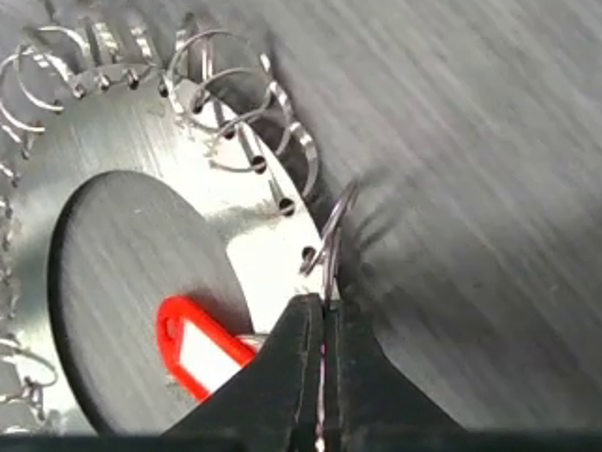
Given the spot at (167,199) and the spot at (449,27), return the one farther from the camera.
The spot at (167,199).
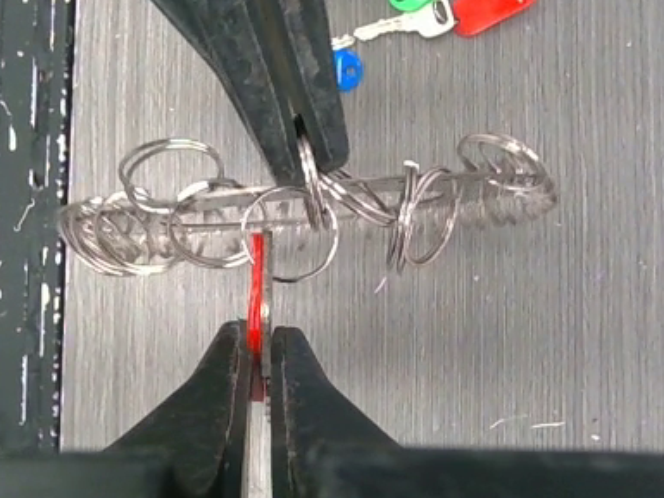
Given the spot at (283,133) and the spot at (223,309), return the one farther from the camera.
The spot at (223,309).
